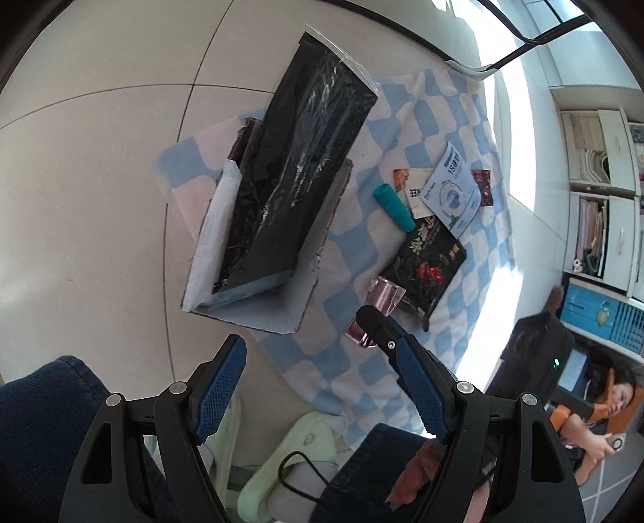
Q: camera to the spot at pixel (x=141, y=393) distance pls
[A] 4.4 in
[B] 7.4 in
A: B
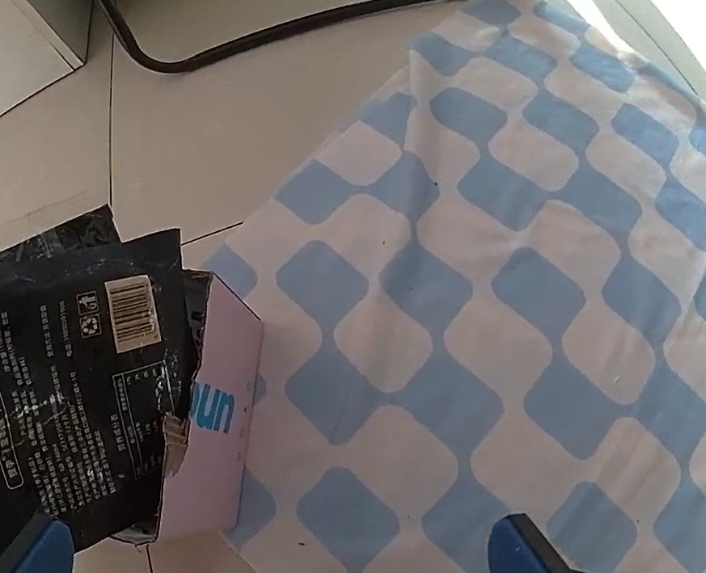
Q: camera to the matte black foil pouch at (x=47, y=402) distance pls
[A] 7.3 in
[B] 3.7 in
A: A
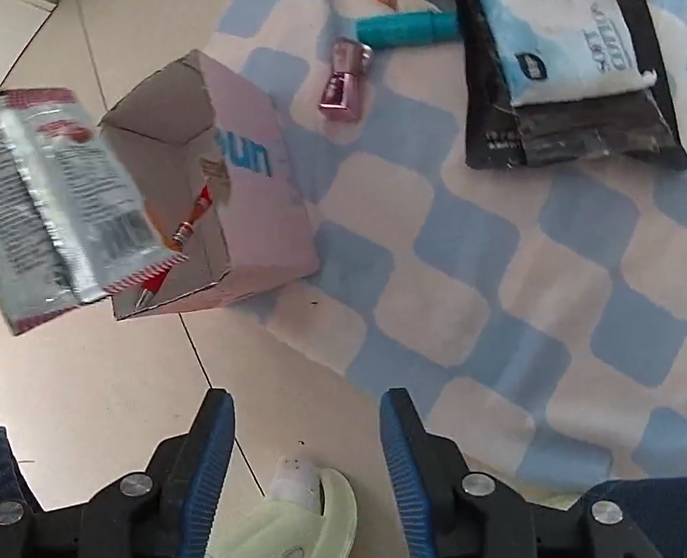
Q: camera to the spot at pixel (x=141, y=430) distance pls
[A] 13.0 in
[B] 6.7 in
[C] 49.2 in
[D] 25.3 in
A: A
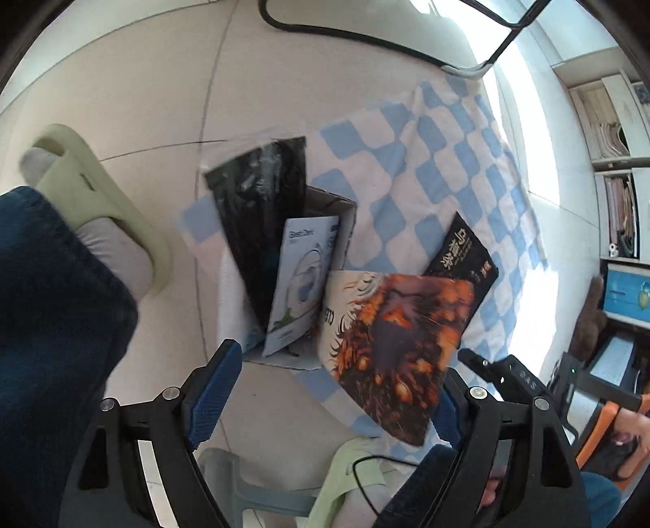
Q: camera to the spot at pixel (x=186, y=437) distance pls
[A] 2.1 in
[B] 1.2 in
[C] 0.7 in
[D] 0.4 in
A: A
